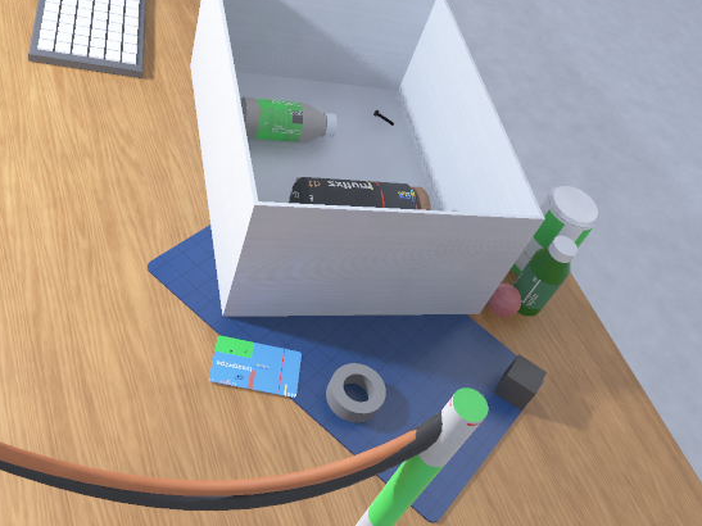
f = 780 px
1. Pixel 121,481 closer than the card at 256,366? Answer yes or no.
Yes.
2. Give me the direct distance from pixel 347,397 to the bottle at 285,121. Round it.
The vector from pixel 347,397 to the bottle at 285,121 has a length of 0.37 m.
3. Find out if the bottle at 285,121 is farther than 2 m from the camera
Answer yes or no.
No.
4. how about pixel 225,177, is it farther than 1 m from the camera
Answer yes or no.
No.
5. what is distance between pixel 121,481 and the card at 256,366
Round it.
The distance separating pixel 121,481 and the card at 256,366 is roughly 0.38 m.
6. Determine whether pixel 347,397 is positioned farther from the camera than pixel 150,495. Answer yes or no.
Yes.
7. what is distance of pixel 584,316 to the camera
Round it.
Pixel 584,316 appears at a camera distance of 0.96 m.
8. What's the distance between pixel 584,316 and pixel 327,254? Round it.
Pixel 584,316 and pixel 327,254 sit about 0.38 m from each other.
